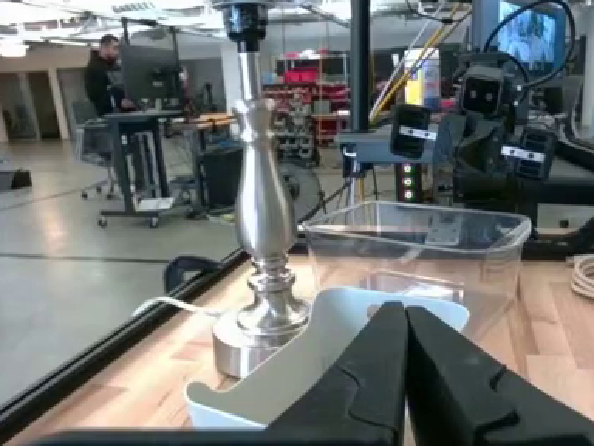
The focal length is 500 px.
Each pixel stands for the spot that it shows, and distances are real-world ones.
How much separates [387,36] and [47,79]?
394.8 cm

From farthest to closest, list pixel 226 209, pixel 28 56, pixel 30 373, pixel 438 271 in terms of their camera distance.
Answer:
pixel 28 56
pixel 226 209
pixel 30 373
pixel 438 271

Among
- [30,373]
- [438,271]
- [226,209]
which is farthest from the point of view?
[226,209]

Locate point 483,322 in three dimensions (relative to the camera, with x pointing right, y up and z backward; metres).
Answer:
(0.197, -0.106, -0.507)

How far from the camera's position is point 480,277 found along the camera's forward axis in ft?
1.56

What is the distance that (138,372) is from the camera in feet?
1.61

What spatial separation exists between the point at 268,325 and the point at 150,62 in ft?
14.99

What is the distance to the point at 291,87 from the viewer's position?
509.1cm

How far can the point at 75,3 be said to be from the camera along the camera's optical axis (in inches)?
213.30

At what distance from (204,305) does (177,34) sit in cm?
496.3

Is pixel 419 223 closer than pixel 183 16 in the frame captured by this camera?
Yes

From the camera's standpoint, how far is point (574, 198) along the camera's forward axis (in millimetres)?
1040

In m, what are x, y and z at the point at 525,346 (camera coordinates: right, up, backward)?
(0.229, -0.123, -0.474)

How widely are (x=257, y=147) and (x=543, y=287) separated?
0.41 metres

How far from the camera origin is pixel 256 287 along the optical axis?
0.48m

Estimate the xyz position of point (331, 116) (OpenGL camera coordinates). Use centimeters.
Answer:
(36.5, 106.5, -509.1)

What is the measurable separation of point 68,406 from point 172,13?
5470mm

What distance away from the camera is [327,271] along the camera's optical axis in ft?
1.88

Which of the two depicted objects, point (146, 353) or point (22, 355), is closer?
point (146, 353)

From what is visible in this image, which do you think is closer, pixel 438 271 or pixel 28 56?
pixel 438 271

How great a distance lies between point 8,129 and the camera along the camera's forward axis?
6.26 metres

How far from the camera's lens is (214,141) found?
5229 mm

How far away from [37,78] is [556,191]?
6.20 m
